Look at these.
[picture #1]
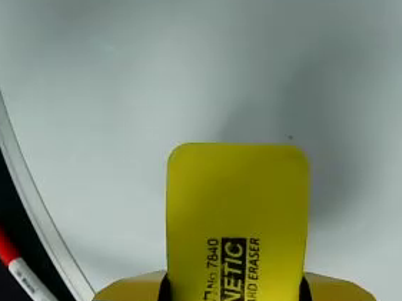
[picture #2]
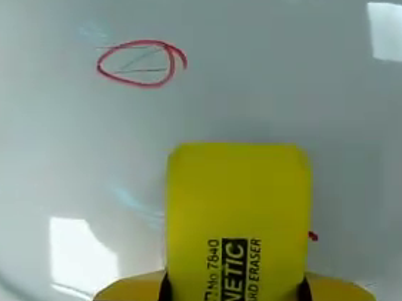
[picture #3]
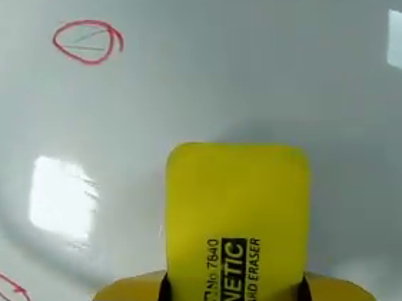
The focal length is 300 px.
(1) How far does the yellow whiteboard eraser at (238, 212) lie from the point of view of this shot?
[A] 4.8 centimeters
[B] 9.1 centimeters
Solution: B
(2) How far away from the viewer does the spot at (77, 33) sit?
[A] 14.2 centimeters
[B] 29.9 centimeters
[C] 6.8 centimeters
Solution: A
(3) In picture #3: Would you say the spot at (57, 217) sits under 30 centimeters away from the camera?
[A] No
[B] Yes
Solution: B
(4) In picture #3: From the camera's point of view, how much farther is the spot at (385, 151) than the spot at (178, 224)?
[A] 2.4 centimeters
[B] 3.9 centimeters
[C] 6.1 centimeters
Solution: B
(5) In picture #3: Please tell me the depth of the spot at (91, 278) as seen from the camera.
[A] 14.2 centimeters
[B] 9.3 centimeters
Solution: A
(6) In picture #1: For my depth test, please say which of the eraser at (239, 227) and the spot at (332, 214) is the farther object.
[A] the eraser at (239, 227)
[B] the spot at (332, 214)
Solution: B
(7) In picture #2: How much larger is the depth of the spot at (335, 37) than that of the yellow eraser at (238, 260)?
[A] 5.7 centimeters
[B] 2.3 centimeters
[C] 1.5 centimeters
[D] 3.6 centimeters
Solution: D
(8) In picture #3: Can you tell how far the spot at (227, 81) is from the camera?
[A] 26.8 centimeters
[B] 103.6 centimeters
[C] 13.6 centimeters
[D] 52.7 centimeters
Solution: C
